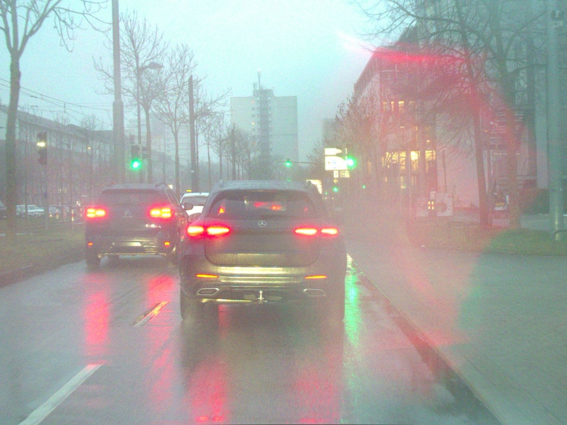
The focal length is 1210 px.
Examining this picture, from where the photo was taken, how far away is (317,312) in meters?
12.7

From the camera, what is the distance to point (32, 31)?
86.7ft

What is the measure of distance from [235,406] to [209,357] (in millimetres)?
573

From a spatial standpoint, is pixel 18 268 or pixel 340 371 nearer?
pixel 340 371

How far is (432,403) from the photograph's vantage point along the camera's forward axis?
12.5 meters

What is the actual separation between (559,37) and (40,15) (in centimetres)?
1188

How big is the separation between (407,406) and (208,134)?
137 inches

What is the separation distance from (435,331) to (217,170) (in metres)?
2.87

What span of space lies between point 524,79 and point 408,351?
2009cm

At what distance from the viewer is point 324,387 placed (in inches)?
499

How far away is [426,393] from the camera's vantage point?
12.5m

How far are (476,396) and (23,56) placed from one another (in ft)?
64.0

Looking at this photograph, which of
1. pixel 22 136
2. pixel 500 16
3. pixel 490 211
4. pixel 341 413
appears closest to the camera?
pixel 341 413

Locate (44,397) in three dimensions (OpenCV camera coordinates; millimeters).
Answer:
(-1723, 1328, 8780)

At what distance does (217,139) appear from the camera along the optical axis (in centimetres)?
1271

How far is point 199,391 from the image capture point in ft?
41.5

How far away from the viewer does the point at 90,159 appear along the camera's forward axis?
2298cm

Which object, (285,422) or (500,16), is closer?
(285,422)

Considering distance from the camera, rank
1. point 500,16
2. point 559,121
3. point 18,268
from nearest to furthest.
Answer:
1. point 18,268
2. point 559,121
3. point 500,16

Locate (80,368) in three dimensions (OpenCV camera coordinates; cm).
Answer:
(-170, 130, 1020)

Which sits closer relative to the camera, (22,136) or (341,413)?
(341,413)

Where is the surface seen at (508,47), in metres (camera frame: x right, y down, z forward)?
(5.83, -4.24, 31.35)

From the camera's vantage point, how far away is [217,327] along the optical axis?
12766 mm
